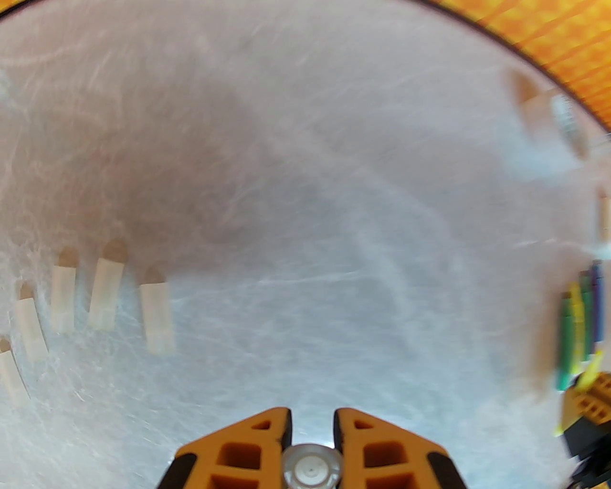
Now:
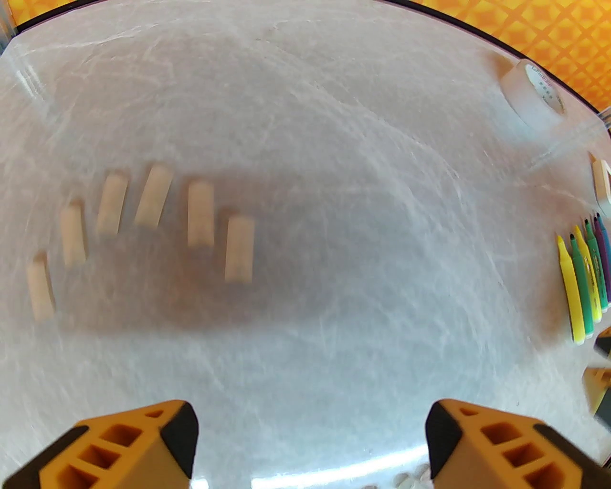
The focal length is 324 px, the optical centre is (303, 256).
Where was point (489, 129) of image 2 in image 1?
[502, 176]
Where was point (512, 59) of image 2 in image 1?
[537, 81]
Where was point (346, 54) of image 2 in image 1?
[343, 78]
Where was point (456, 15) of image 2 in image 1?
[479, 20]
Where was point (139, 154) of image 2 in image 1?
[85, 231]
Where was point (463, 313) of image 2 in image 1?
[437, 397]
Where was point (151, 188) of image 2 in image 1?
[102, 279]
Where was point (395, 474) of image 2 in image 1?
out of view
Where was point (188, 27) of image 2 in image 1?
[145, 37]
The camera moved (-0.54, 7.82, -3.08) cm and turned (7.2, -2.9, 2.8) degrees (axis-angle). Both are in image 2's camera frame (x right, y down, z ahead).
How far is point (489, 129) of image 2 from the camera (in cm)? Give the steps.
Same point in image 1: (502, 176)
Lens distortion: too large to triangulate
Depth by eye ≈ 25.9 cm
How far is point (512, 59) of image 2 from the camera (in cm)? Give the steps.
Same point in image 1: (537, 81)
Lens distortion: too large to triangulate
Depth by eye ≈ 31.7 cm
